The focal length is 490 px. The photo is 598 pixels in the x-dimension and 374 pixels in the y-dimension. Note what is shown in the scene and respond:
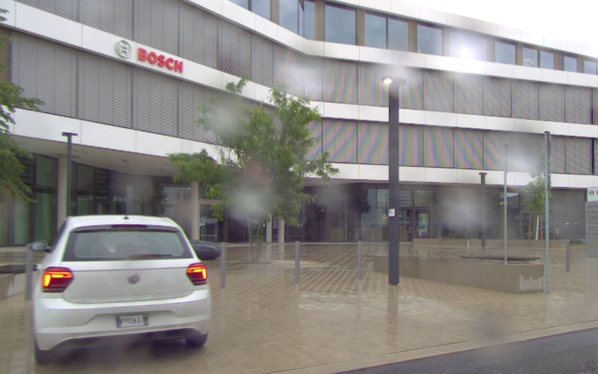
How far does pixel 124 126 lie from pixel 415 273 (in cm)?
1734

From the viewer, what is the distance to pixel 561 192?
136 feet

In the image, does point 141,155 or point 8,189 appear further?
point 141,155

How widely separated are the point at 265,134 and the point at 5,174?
830cm

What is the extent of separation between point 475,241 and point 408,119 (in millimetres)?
10499

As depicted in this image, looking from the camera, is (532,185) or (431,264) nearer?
(431,264)

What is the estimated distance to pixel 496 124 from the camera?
128 feet

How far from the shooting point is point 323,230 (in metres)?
44.7

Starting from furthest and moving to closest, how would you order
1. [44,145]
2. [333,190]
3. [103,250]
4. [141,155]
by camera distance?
1. [333,190]
2. [141,155]
3. [44,145]
4. [103,250]

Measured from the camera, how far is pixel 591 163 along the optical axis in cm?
4157

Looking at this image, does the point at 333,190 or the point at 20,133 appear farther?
the point at 333,190

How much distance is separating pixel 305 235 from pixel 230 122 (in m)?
26.6

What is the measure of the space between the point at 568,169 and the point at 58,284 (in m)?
44.3

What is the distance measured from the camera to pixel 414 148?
37.4 metres

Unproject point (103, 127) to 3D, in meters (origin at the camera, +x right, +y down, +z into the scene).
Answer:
(-9.08, -2.62, 23.49)

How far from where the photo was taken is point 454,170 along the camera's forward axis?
37.7 m

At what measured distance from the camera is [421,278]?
11.8m

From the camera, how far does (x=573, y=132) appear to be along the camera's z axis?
41.1m

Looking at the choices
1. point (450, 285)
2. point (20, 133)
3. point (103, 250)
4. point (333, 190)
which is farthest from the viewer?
point (333, 190)

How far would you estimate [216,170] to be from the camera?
1574cm

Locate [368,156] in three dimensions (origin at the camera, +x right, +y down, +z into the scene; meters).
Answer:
(5.18, -2.18, 36.35)

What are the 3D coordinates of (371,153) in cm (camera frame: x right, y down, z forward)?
(541, -241, 3650)

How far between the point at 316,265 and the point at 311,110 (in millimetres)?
5180
